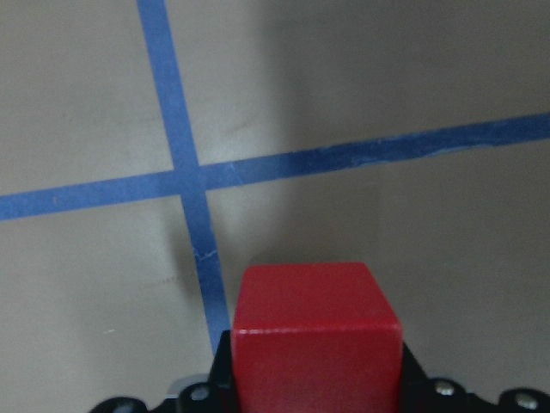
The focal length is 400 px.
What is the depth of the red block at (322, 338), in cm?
11.8
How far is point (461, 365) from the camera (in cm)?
18.0
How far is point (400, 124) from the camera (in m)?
0.155
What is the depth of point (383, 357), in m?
0.118
